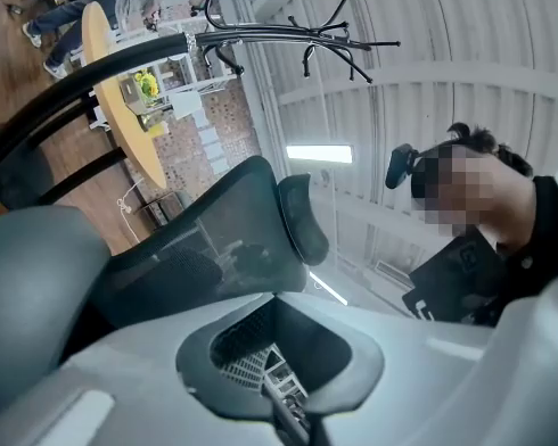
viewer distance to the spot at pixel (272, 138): 2.666m
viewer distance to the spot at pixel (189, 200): 2.327m
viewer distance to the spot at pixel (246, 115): 2.447m
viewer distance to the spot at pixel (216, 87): 1.979m
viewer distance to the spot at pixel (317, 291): 3.821m
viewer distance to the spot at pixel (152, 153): 0.697m
